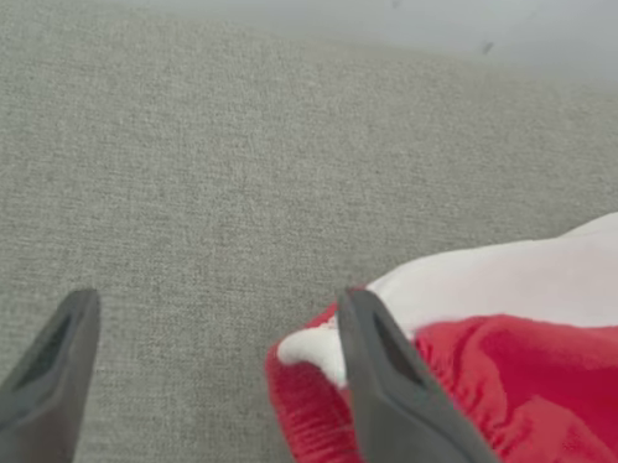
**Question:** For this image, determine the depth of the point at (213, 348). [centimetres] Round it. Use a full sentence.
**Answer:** The distance from the camera to the point at (213, 348) is 16 centimetres.

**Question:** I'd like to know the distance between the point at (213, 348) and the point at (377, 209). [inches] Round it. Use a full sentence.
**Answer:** The vector from the point at (213, 348) to the point at (377, 209) has a length of 3 inches.

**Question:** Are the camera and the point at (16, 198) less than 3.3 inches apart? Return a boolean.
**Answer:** False

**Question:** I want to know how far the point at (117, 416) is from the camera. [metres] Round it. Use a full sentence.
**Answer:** The point at (117, 416) has a depth from the camera of 0.15 metres.

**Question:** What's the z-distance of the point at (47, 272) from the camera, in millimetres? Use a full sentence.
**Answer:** The distance between the lens and the point at (47, 272) is 162 millimetres.

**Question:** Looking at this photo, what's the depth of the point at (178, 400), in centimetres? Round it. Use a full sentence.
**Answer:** Measured from the camera, the point at (178, 400) is 15 centimetres away.

